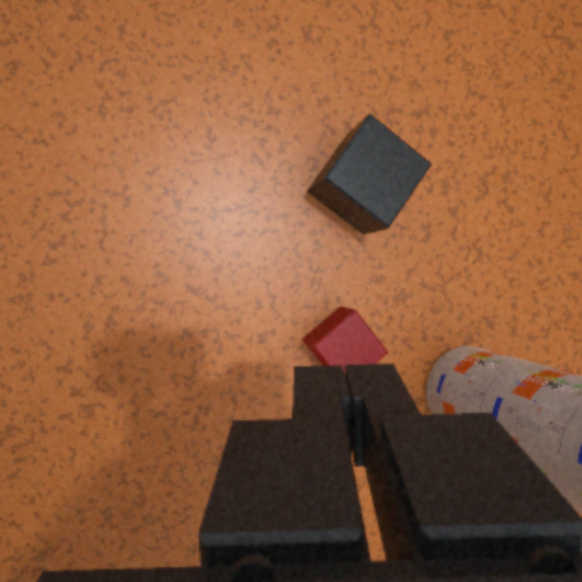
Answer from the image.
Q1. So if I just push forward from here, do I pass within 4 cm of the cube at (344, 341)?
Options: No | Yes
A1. Yes

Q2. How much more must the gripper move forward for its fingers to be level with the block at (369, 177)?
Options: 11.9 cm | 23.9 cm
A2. 11.9 cm

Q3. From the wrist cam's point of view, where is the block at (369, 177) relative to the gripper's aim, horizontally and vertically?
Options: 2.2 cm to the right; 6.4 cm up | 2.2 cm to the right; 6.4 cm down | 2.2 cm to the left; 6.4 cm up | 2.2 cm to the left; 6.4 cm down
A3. 2.2 cm to the right; 6.4 cm up

